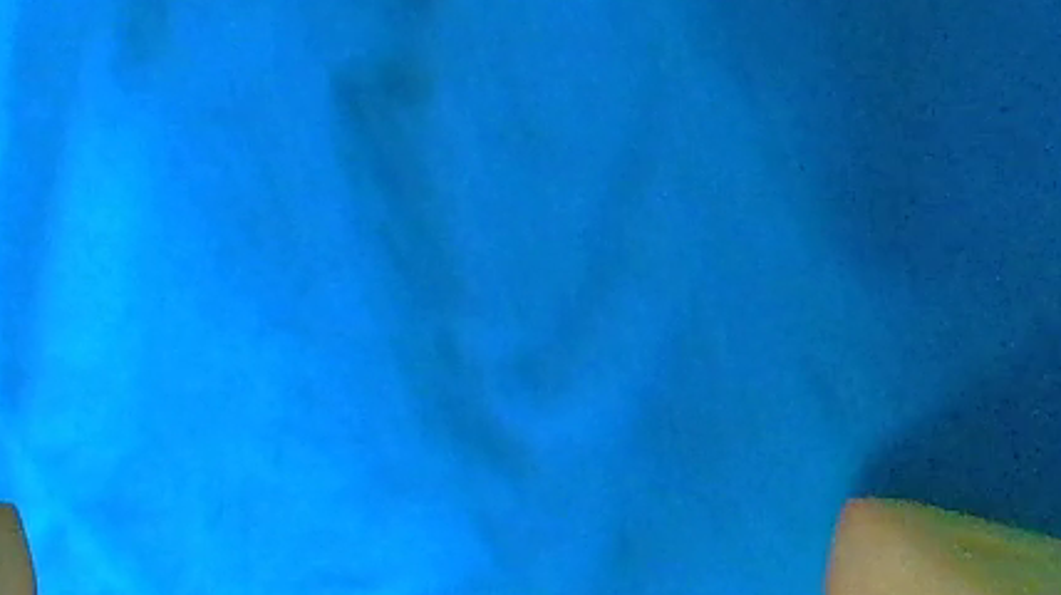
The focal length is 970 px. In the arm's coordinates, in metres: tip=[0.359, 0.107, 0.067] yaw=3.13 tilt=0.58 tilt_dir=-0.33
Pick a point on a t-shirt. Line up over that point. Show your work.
T-shirt: at (358, 85)
Going straight down, the gripper lands at: (619, 350)
Gap right in the image ≈ -0.041 m
Gap up in the image ≈ 0.035 m
Image right, in the arm's axes = (cos(yaw), sin(yaw)) = (cos(3.13), sin(3.13)) = (-1.000, 0.012)
Image up, in the arm's axes = (-sin(yaw), cos(yaw)) = (-0.012, -1.000)
Move = gap right × image right + gap up × image up = -0.041 × (-1.000, 0.012) + 0.035 × (-0.012, -1.000) = (0.041, -0.035) m
Goal = tip + move = (0.359, 0.107) + (0.041, -0.035) = (0.400, 0.072) m
Length of the move = √(0.041² + (-0.035)²) = 0.054 m
Lined up to begin with (within 0.02 m)? 0.054 ≥ 0.02, so no
